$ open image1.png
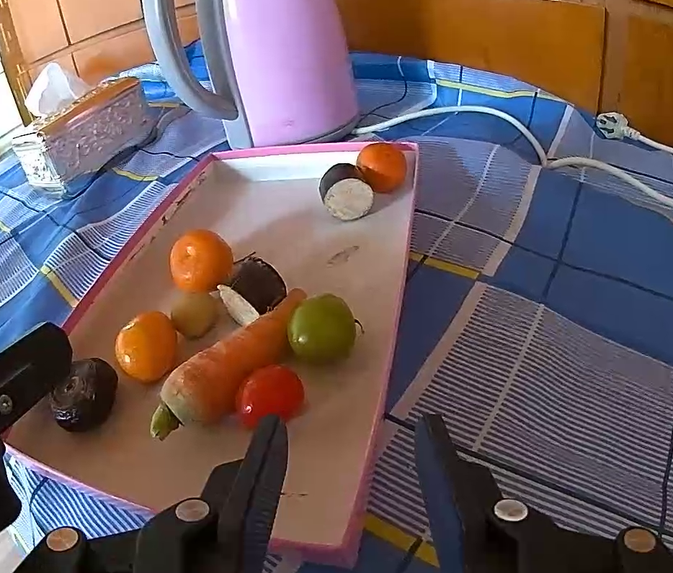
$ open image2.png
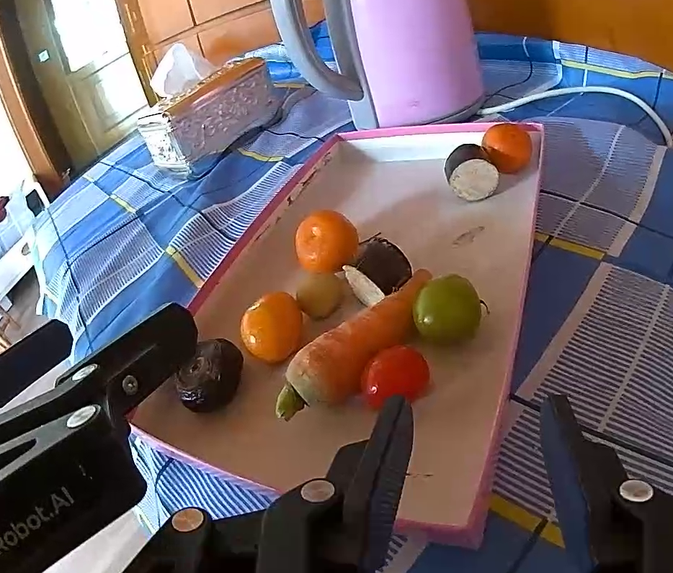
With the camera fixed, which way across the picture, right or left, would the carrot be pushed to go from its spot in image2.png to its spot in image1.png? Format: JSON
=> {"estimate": "left"}
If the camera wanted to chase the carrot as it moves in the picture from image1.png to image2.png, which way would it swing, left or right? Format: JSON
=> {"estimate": "right"}
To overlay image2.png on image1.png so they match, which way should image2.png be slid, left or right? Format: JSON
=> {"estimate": "left"}
